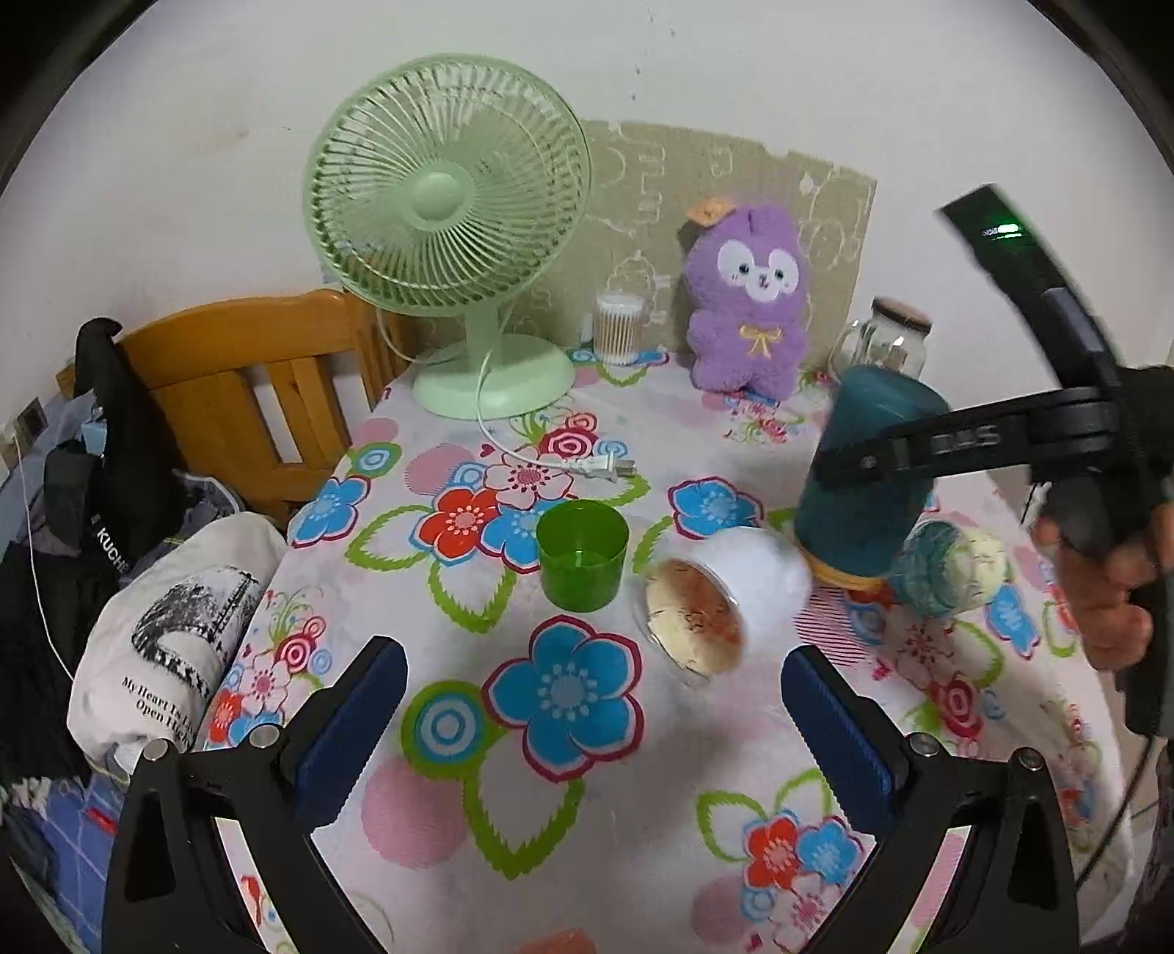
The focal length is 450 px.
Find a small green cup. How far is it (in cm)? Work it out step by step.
Position in the image: (580, 534)
Edge pixels: (582, 500), (582, 611)
Span in the image = 611 - 500 = 111 px
Actual span ~ 6.5 cm
Depth = focal length * actual span / span in the image = 450 * 6.5 / 111 = 26.4 cm
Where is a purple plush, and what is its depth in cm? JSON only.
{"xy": [743, 269], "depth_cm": 38.6}
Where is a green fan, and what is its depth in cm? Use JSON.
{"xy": [450, 177], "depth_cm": 22.1}
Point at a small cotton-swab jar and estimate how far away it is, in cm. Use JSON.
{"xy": [617, 312], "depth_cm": 45.2}
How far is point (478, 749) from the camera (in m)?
0.198
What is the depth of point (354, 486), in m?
0.334
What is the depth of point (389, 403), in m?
0.426
